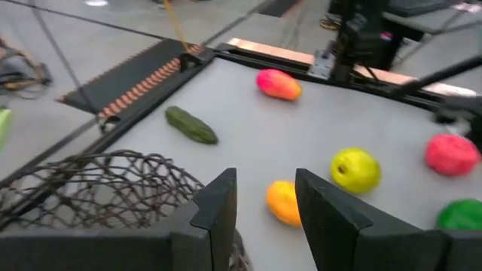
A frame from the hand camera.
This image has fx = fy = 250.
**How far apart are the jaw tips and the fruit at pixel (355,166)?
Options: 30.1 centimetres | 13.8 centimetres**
30.1 centimetres

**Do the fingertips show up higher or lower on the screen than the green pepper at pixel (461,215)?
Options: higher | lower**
higher

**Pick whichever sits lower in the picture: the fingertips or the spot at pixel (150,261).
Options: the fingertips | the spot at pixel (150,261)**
the spot at pixel (150,261)

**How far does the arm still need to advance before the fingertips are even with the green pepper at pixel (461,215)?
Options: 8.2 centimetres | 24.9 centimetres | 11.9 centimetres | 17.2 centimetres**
17.2 centimetres

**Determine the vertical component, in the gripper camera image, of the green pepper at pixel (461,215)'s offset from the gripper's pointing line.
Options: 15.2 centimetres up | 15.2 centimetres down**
15.2 centimetres down

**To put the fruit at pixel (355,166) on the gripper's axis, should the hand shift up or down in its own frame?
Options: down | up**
down

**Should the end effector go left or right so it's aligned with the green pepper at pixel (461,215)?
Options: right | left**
right

